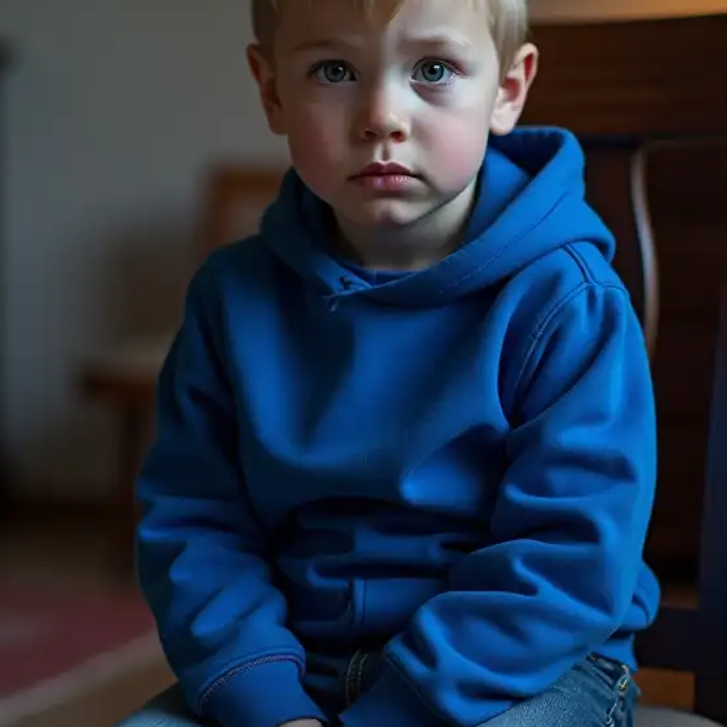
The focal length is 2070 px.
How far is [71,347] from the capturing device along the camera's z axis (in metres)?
4.27

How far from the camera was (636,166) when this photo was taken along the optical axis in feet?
4.94

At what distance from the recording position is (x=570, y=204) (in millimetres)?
1304

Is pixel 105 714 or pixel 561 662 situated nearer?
pixel 561 662

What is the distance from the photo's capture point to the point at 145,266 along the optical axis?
4206 millimetres

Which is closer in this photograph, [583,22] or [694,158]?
[583,22]

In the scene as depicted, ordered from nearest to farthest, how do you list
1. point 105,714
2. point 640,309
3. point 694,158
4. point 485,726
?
point 485,726 → point 640,309 → point 105,714 → point 694,158

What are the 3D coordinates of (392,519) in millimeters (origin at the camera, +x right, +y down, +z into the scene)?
(18, 95, 1258)

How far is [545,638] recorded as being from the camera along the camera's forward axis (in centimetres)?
117

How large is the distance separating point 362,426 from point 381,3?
25 centimetres

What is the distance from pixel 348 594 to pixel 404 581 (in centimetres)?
4

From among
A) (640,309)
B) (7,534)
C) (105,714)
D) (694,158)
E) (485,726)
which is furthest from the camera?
(7,534)

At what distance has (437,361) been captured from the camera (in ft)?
4.18

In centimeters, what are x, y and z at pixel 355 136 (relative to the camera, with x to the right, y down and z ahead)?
(-1, -14, 125)

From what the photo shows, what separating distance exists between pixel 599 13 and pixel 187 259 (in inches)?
38.7

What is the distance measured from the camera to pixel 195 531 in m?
1.30

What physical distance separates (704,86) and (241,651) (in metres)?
0.52

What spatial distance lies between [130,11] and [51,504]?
1.03m

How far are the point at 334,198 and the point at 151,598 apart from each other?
28 cm

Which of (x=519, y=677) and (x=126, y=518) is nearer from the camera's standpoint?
(x=519, y=677)

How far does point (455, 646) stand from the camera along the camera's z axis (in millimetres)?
1168

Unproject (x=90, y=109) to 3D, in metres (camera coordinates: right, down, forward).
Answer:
(-0.56, -0.52, 4.21)

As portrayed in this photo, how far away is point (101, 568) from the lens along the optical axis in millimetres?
3710
